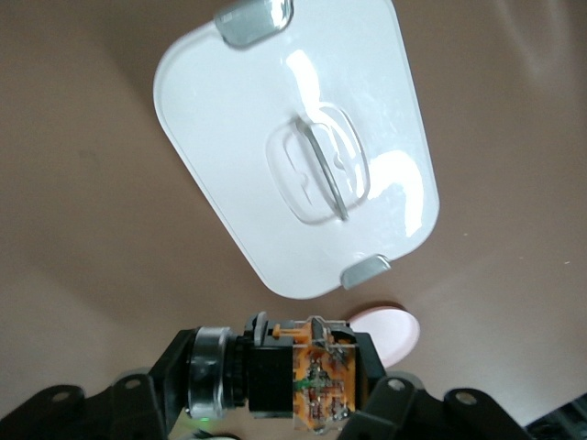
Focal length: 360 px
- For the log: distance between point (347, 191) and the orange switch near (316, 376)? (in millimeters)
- About 284 mm, straight-line.
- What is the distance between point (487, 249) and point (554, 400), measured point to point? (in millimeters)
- Best guess: 719 mm.
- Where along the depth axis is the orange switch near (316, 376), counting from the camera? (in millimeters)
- Maybe 128 mm.
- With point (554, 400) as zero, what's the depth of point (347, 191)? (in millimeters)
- Close to -661 mm.
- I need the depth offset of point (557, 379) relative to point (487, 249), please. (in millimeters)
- 306 mm behind.
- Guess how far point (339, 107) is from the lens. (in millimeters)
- 345 mm.
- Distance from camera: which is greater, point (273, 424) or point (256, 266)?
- Point (273, 424) is further away.
